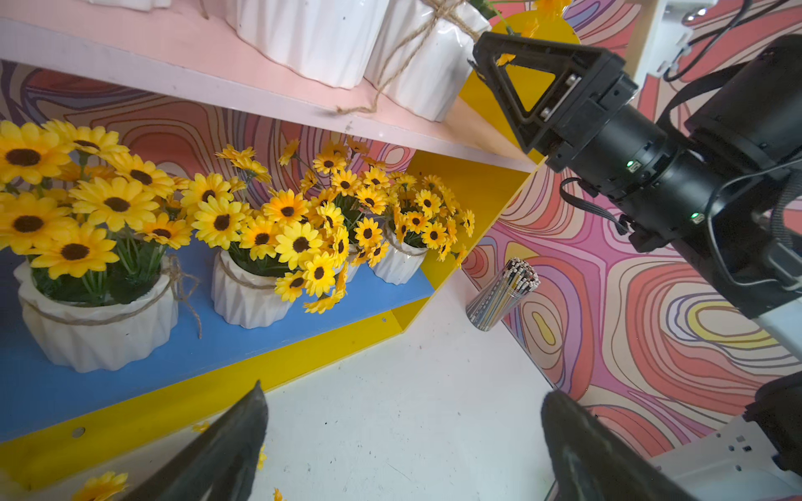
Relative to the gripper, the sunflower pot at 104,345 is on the left.
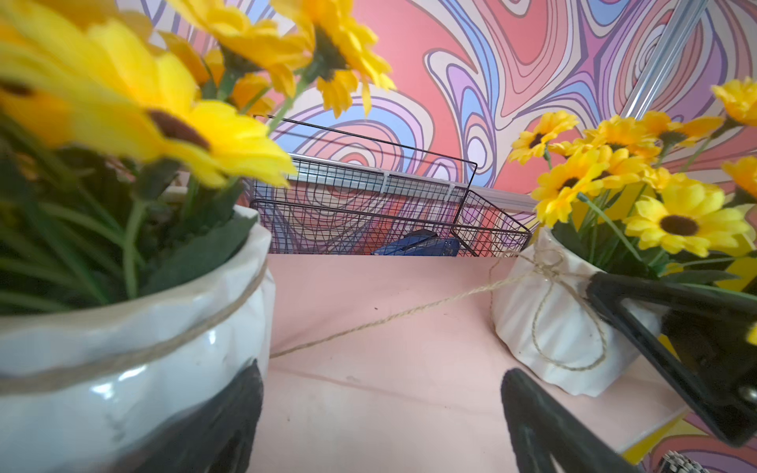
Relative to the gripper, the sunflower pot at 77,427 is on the left.
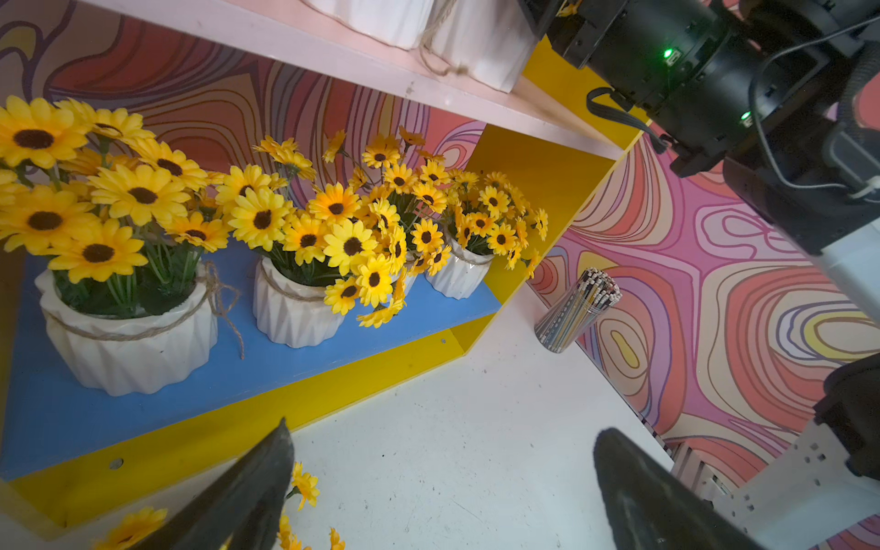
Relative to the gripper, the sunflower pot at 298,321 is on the left.
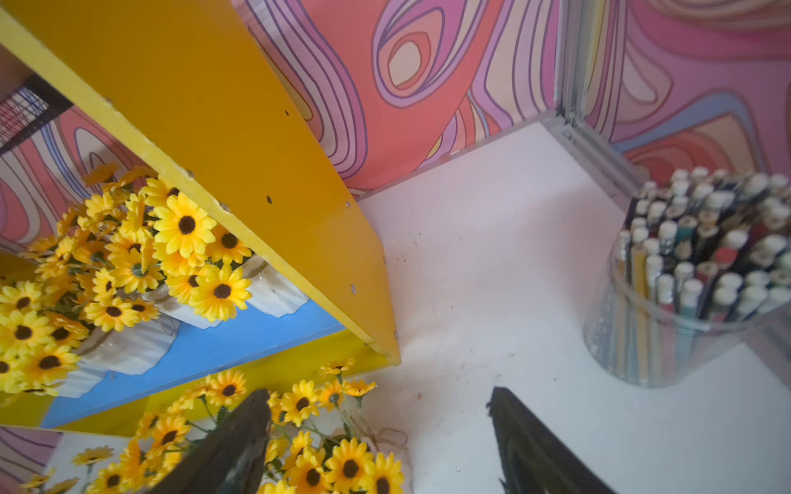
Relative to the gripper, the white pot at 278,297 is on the left.
